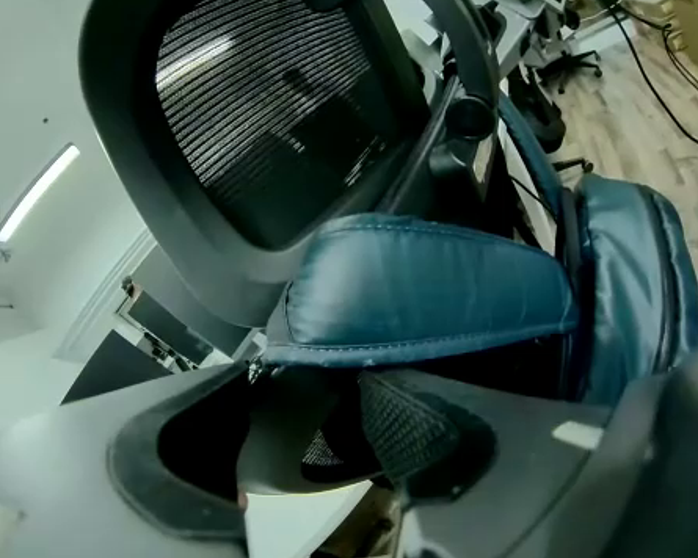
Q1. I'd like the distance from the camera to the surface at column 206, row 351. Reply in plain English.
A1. The scene depth at the surface at column 206, row 351 is 79.8 centimeters.

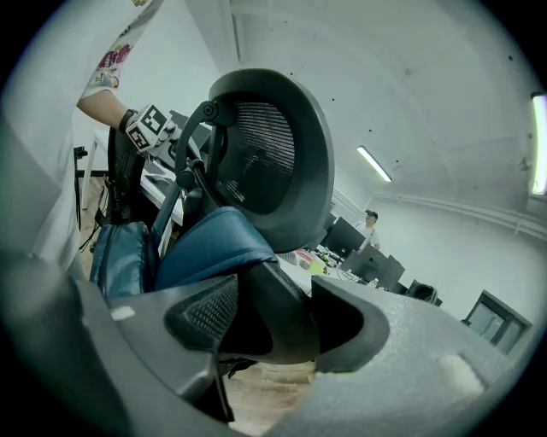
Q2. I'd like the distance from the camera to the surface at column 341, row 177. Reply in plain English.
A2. The scene depth at the surface at column 341, row 177 is 326.6 centimeters.

